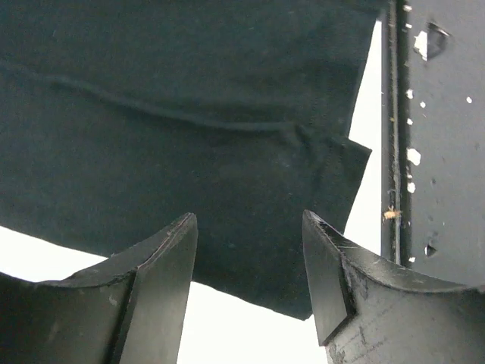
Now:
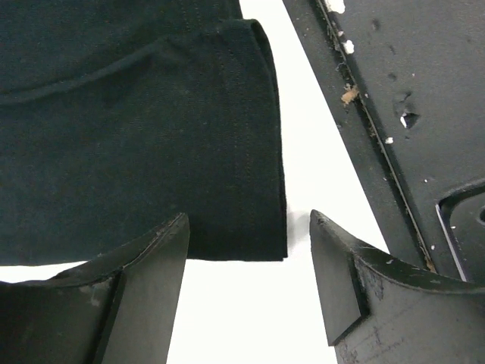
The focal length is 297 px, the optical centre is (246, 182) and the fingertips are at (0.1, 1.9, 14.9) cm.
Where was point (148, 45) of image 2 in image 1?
[281, 122]
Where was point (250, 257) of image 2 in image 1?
[281, 309]
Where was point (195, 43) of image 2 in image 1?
[317, 140]
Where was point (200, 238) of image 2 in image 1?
[244, 279]
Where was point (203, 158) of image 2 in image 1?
[277, 219]
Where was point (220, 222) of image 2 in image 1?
[269, 274]
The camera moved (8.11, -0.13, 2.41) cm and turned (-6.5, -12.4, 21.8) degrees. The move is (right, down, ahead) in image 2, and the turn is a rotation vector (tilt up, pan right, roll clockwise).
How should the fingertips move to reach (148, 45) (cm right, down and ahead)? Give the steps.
Same point in image 1: (281, 122)
Lens distortion: small
Corrected for the turn = (281, 122) rotated by (6.5, 12.4, -21.8) degrees = (316, 61)
Shift in x = 316 - 148 = 168 px
Pixels from centre = 316 - 246 = 70 px
Depth = (focal length × move right - pixels from centre × move ahead) / shift = (297 × 8.11 - 70 × 2.41) / 168 = (2408.67 - 168.7) / 168 = 2239.97 / 168 = 13.3 cm
Right of the camera = (x - centre x) × depth / focal length = (148 - 246) × 13.3 / 297 = -4.4 cm
Down from the camera = (y - centre y) × depth / focal length = (45 - 182) × 13.3 / 297 = -6.1 cm
Offset = (right, down, depth) - fingertips = (-4.4, -6.1, 13.3) - (0.1, 1.9, 14.9) = (-4.5, -8.0, -1.6) cm
If I closed now, would that point be between the fingertips? no
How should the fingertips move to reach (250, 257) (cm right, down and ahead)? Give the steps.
Same point in image 1: (281, 309)
Lens distortion: small
Corrected for the turn = (281, 309) rotated by (6.5, 12.4, -21.8) degrees = (385, 244)
Shift in x = 385 - 250 = 135 px
Pixels from centre = 385 - 246 = 139 px
Depth = (focal length × move right - pixels from centre × move ahead) / shift = (297 × 8.11 - 139 × 2.41) / 135 = (2408.67 - 334.99) / 135 = 2073.68 / 135 = 15.4 cm
Right of the camera = (x - centre x) × depth / focal length = (250 - 246) × 15.4 / 297 = 0.2 cm
Down from the camera = (y - centre y) × depth / focal length = (257 - 182) × 15.4 / 297 = 3.9 cm
Offset = (right, down, depth) - fingertips = (0.2, 3.9, 15.4) - (0.1, 1.9, 14.9) = (0.1, 2.0, 0.5) cm
If I closed now, would that point be between the fingertips? maybe
